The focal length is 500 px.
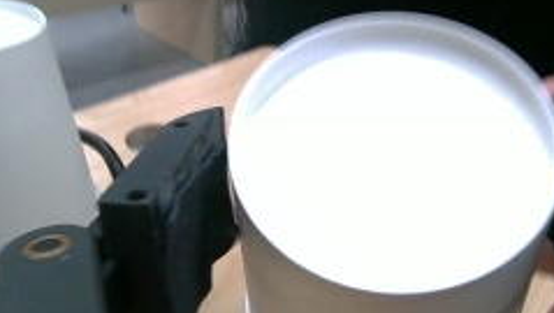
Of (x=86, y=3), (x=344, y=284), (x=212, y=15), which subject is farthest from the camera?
(x=212, y=15)

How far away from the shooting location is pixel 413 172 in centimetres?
8.3

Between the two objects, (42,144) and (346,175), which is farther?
(42,144)

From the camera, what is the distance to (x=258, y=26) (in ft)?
5.247

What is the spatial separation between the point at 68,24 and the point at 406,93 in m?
2.569

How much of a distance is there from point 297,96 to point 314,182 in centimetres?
1.7

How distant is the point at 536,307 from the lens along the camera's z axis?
0.342 meters

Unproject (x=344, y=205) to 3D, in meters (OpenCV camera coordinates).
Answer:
(0.011, 0.008, 0.082)

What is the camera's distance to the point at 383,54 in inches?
3.67

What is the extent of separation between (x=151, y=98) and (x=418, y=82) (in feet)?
1.594

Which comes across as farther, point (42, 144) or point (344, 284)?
point (42, 144)

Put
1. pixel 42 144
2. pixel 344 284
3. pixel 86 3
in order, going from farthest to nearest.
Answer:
pixel 86 3 > pixel 42 144 > pixel 344 284

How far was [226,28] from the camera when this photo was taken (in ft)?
6.672

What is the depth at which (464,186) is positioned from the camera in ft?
0.266

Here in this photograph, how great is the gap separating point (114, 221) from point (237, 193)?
0.77 inches

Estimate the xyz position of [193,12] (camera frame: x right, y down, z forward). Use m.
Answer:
(-0.334, -0.585, 2.070)

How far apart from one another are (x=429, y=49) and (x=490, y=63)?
0.45 inches

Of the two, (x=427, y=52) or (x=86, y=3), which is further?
(x=86, y=3)

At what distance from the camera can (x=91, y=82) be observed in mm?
1955

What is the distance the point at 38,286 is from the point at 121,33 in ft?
8.074

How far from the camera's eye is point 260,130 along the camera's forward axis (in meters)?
0.089

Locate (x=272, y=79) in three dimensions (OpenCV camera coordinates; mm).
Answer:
(-1, -14, 91)

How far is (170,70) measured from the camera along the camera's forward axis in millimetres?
2083
